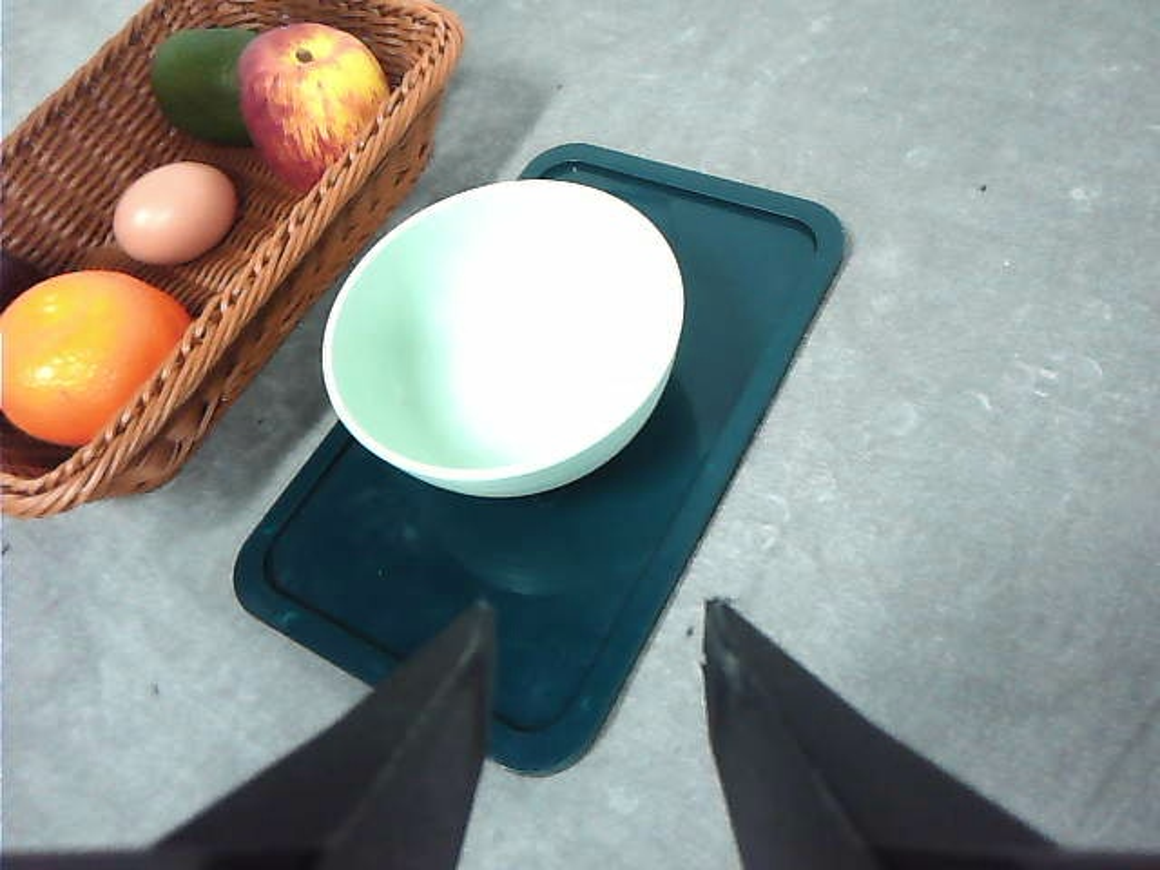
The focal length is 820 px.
Input: Which vertical direction in the image is the dark tray seen at (365, 560) from the red-yellow apple? Answer up or down.
Output: down
Input: Someone wants to drag the dark tray seen at (365, 560) to the egg. Do they drag it right or left in the picture?
Output: left
Input: Is the red-yellow apple too wide to fit in the gripper, which opens to 10cm? Reply YES or NO.
Output: NO
Input: If the egg is your reference, is the dark tray seen at (365, 560) up or down in this image?
Output: down
Input: Would moving the red-yellow apple left or right bring it to the horizontal centre of the image?
Output: right
